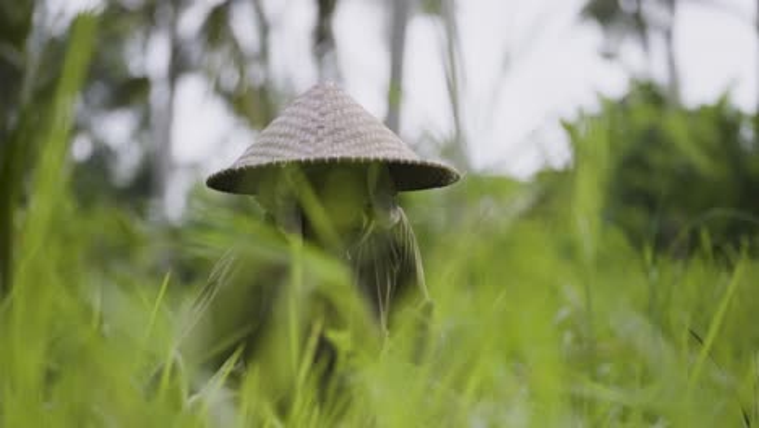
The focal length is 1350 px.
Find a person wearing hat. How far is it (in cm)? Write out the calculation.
Pixel: (328, 213)
Edge pixels: (263, 368), (370, 115)
Span in pixels = sqrt((370 - 263)**2 + (368 - 115)**2) = 275 px
True span ~ 47.4 cm
Distance = focal length * true span / span in pixels = 1350 * 47.4 / 275 = 232.7 cm
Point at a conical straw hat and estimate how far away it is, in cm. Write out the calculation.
Pixel: (330, 145)
Edge pixels: (213, 174), (456, 174)
Span in pixels = 456 - 213 = 243 px
True span ~ 41.4 cm
Distance = focal length * true span / span in pixels = 1350 * 41.4 / 243 = 230.0 cm
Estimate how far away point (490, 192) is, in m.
1.553
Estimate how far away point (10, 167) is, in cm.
170.8
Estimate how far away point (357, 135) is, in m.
2.282
